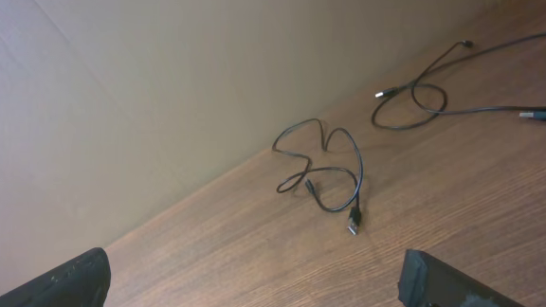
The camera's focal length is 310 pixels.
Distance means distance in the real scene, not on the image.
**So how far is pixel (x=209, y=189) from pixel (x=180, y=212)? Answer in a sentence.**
In the real scene, pixel (x=209, y=189) and pixel (x=180, y=212) are separated by 75 millimeters, point to point.

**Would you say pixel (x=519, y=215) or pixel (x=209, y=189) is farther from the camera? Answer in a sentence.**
Of pixel (x=519, y=215) and pixel (x=209, y=189), the one farther from the camera is pixel (x=209, y=189).

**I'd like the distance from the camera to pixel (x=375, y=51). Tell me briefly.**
The photo places pixel (x=375, y=51) at a depth of 587 millimeters.

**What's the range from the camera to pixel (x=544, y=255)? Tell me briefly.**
In camera coordinates, pixel (x=544, y=255) has a depth of 220 millimeters.

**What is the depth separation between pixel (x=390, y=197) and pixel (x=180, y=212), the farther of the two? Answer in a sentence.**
The additional distance from the camera to pixel (x=180, y=212), beyond pixel (x=390, y=197), is 273 millimeters.

